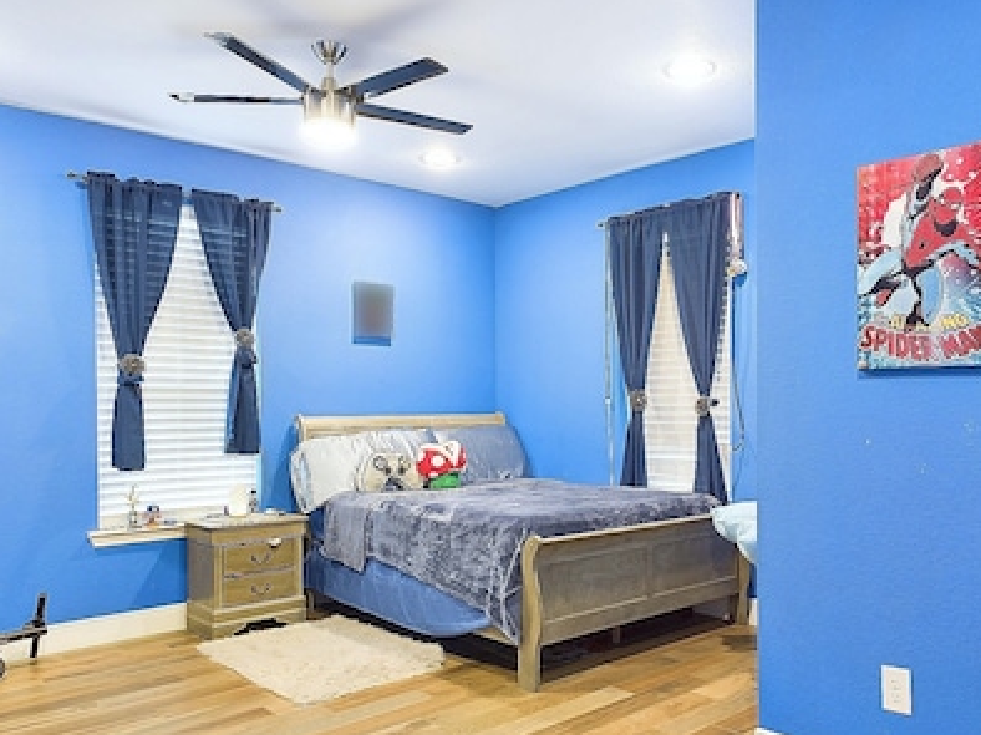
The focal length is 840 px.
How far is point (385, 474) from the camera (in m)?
4.965
